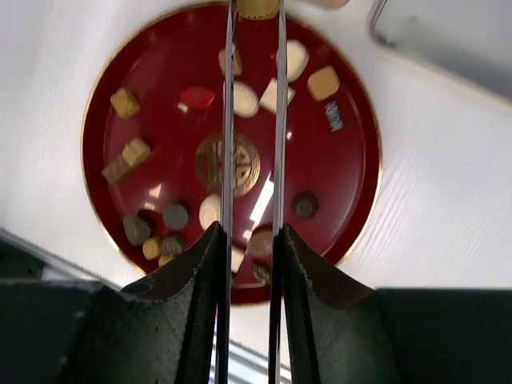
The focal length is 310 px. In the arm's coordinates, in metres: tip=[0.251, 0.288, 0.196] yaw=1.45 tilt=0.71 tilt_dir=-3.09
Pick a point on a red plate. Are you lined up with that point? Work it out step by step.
Red plate: pixel (333, 163)
Spot straight below the gripper: (280, 178)
Error right in the picture ≈ 0.052 m
Error up in the picture ≈ 0.017 m
Picture right, in the arm's axes = (cos(yaw), sin(yaw)) = (cos(1.45), sin(1.45)) = (0.121, 0.993)
Picture up, in the arm's axes = (-sin(yaw), cos(yaw)) = (-0.993, 0.121)
Move = error right × picture right + error up × picture up = 0.052 × (0.121, 0.993) + 0.017 × (-0.993, 0.121) = (-0.011, 0.054) m
Goal = tip + move = (0.251, 0.288) + (-0.011, 0.054) = (0.240, 0.342) m
Distance to move = √((-0.011)² + 0.054²) = 0.055 m
Lined up (within 0.02 m)? 0.055 ≥ 0.02, so no
